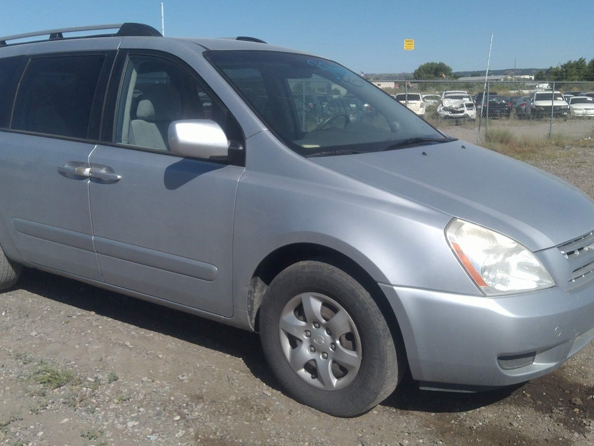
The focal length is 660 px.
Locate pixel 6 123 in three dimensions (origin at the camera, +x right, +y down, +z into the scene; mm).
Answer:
(-2074, -709, 4712)

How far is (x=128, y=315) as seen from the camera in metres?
4.80

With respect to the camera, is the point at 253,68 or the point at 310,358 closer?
the point at 310,358

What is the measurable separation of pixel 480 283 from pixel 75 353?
2567 millimetres

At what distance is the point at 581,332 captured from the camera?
3146 millimetres

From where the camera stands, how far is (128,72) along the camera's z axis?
4116mm

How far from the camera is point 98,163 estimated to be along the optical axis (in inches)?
159

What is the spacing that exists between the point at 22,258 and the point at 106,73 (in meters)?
1.53

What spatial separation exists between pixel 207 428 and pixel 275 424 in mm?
340

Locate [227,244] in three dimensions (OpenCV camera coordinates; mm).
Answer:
(-375, 118, 3547)

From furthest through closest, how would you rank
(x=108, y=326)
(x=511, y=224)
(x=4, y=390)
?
(x=108, y=326) → (x=4, y=390) → (x=511, y=224)

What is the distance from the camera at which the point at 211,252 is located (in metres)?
3.61

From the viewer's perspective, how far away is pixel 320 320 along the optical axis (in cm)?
328

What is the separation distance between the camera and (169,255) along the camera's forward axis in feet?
12.4

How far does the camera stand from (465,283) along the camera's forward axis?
9.53 feet

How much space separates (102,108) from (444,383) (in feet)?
8.60

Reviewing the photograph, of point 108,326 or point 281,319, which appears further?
point 108,326

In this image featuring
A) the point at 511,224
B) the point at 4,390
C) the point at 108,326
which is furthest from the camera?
the point at 108,326

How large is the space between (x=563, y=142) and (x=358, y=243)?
55.9ft

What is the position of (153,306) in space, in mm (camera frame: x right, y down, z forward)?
(-1083, 631, 4967)

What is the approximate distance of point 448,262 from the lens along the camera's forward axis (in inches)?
115

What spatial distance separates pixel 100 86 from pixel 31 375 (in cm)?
181
